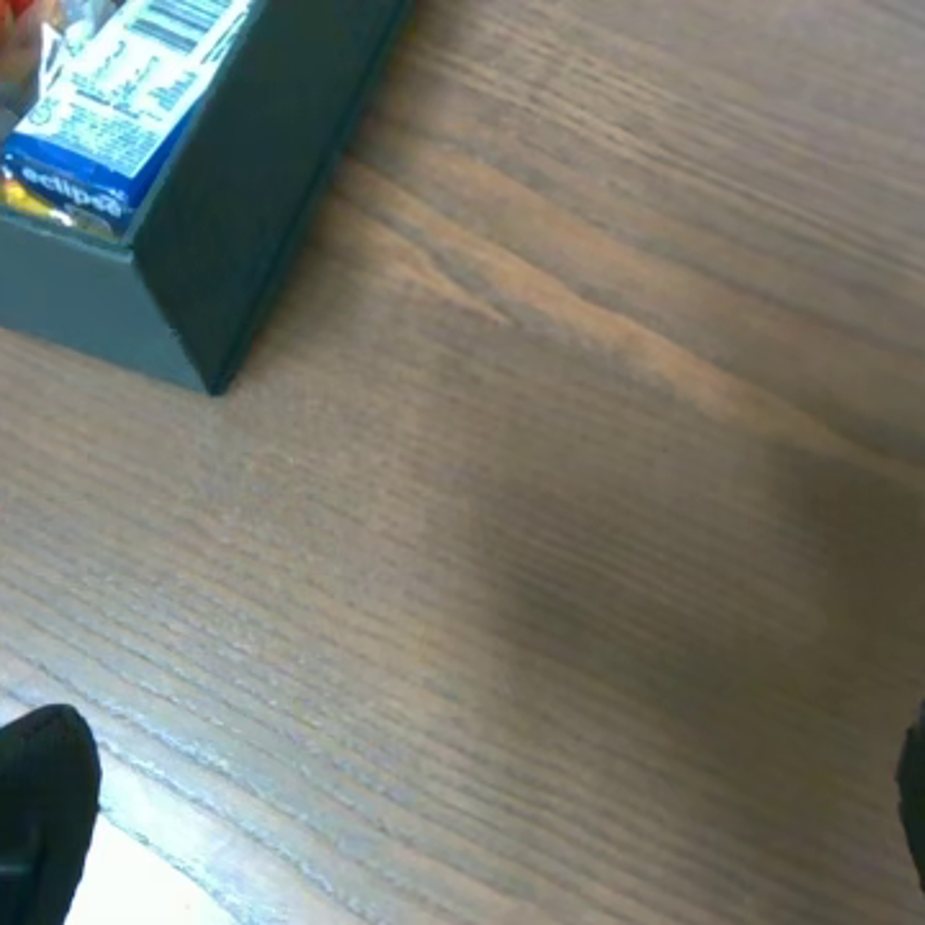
L/R offset from the jaws to the white barcode packet = Left 9.5cm
the white barcode packet vertical alignment error from the tool axis, hand camera = Up 5.8cm
the white barcode packet depth estimate = 19.5cm
